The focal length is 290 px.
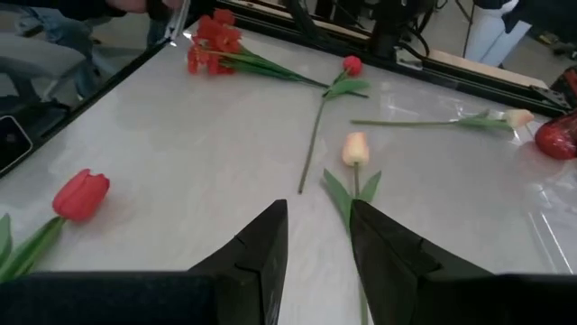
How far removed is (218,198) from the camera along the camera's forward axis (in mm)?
306

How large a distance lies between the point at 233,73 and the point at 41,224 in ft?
1.038

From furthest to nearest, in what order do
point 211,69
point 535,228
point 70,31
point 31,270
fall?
point 70,31 > point 211,69 > point 535,228 > point 31,270

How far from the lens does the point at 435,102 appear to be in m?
0.521

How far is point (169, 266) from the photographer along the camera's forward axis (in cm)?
25.1

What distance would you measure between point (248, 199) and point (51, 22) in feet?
4.175

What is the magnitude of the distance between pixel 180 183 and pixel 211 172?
35mm

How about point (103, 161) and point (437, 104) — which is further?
point (437, 104)

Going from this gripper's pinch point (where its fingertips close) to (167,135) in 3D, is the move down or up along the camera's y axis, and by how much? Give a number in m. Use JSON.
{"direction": "up", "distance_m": 0.052}

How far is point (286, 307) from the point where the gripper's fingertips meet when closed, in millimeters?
173

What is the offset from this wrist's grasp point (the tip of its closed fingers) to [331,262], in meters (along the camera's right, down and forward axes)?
(0.026, 0.077, 0.172)

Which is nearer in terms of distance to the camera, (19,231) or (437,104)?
(19,231)

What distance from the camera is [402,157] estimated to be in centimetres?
40.4

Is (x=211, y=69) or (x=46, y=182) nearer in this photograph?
(x=46, y=182)

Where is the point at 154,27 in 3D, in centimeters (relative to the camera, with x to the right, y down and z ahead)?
(-24.2, -23.6, 50.4)

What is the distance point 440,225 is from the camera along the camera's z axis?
335 millimetres

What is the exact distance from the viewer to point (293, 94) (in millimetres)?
459

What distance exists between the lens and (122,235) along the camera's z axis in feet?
0.855

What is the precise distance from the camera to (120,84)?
0.398 metres

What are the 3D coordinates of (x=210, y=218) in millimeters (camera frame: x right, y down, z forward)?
(-82, 55, 288)

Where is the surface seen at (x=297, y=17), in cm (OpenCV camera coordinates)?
(0.9, -27.0, 53.9)

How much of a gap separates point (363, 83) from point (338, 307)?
0.375m

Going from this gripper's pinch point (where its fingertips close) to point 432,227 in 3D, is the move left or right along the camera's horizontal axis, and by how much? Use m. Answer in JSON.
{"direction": "right", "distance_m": 0.148}

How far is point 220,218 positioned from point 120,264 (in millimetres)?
92

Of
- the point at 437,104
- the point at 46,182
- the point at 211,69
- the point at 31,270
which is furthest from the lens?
the point at 437,104

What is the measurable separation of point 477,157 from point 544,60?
383.1 cm

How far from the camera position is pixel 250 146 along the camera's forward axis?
0.365m
